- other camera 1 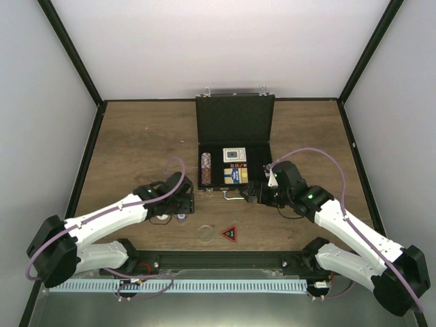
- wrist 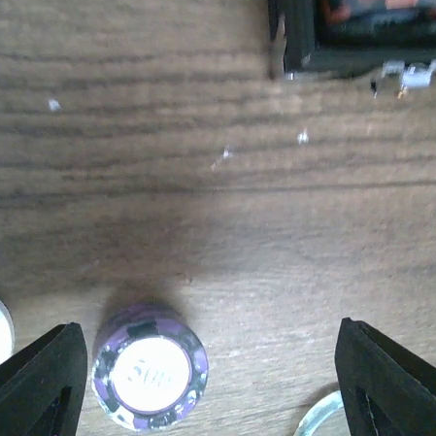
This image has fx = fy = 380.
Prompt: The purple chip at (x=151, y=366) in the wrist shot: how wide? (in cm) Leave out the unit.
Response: 4.0

